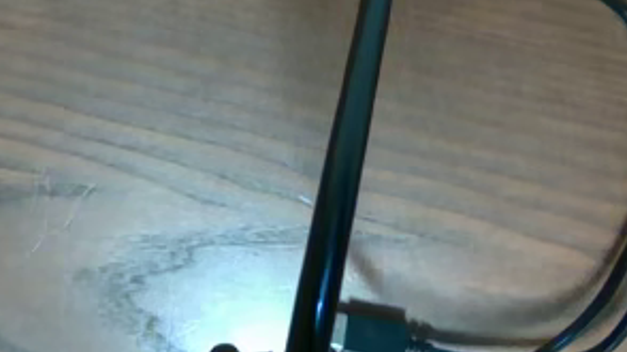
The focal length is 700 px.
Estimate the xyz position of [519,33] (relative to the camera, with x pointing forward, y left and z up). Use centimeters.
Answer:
(22.9, -6.7, 4.7)

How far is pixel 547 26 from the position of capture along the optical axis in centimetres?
22.9

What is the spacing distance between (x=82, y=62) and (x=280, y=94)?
0.220ft

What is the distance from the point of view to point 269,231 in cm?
23.8

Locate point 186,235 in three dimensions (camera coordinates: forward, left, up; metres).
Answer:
(0.237, 0.044, -0.020)

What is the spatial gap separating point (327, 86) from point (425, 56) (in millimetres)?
34

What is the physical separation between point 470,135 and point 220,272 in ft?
0.316

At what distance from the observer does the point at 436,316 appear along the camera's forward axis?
0.246 metres

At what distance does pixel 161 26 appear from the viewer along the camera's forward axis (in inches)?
8.83

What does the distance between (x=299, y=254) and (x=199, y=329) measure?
44mm

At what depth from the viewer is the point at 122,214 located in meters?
0.235

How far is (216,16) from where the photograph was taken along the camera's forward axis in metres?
0.224

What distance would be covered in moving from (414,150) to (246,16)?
7.2cm

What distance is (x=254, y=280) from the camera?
24.1 cm

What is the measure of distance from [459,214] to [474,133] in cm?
2.8

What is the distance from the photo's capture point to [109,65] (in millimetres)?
226

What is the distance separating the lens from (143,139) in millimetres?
231

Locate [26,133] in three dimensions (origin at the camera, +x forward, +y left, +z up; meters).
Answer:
(0.229, 0.097, 0.014)
